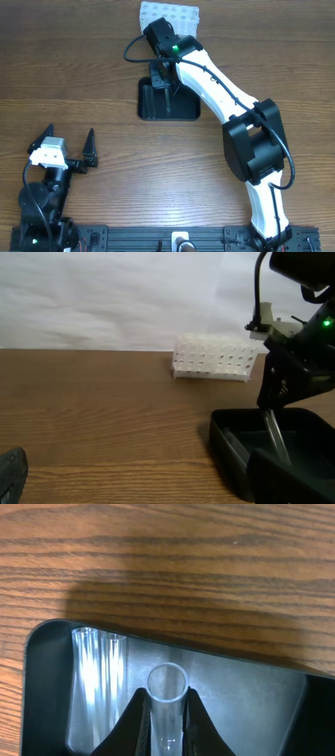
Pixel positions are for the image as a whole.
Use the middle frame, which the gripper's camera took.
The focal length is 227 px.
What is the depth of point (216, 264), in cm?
55.5
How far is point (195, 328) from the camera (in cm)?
63.2
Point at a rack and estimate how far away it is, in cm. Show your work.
Location: (215, 357)
Endpoints: (173, 355), (255, 359)
Size in the image = √((255 − 173)² + (359 − 355)²) = 82 px
True size ≈ 18.2 cm
Distance = focal length × true size ÷ size in the image = 227 × 18.2 ÷ 82 = 50.4 cm
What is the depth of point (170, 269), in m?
0.550
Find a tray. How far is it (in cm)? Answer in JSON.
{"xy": [233, 451], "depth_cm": 29.1}
